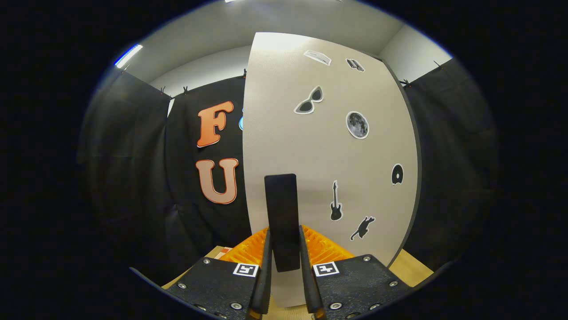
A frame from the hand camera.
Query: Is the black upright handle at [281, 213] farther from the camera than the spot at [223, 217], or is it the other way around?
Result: The spot at [223, 217]
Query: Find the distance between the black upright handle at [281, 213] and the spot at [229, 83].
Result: 40.3 in
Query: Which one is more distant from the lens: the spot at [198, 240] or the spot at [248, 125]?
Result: The spot at [198, 240]
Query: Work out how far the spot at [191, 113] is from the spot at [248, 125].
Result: 37.8 in
